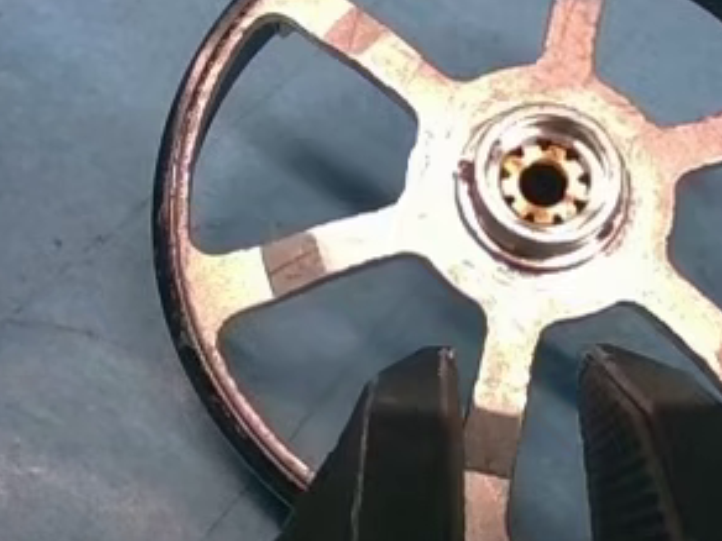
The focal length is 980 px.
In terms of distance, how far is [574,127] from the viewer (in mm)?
106

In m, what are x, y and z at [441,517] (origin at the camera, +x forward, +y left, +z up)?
(0.070, -0.006, -0.018)

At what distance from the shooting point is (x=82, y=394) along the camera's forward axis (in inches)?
4.73

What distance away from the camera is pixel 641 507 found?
2.97 inches

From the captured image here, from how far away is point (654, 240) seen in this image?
104 mm

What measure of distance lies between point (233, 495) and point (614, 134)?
6.1cm

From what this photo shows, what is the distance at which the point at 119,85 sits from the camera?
0.147 metres

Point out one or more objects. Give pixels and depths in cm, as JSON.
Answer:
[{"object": "spoked rotor", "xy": [545, 184], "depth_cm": 10.6}]

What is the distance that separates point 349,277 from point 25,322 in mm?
43

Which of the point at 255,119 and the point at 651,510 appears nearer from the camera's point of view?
the point at 651,510

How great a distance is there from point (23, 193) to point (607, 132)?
0.079 metres

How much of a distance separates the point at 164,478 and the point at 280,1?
57 millimetres

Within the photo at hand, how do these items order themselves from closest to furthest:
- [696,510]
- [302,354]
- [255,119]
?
[696,510] < [302,354] < [255,119]

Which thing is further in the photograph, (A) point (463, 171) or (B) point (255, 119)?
(B) point (255, 119)

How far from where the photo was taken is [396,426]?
81mm

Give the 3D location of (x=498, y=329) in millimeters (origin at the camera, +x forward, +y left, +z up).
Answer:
(103, -15, -6)

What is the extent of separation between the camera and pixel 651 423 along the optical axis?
7.9 centimetres

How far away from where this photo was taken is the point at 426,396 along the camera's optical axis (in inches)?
3.32
